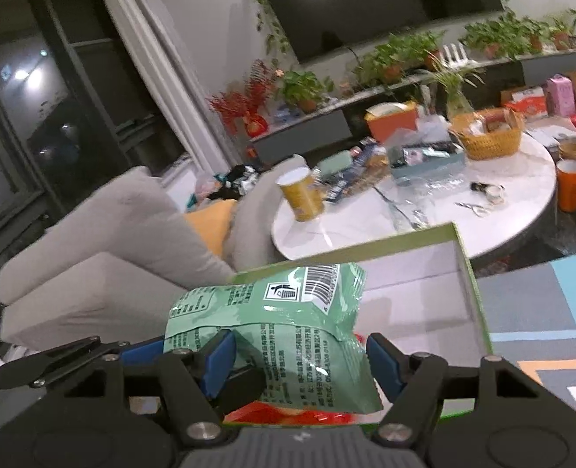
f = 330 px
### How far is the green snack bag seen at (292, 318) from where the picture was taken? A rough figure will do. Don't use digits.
Fourteen centimetres

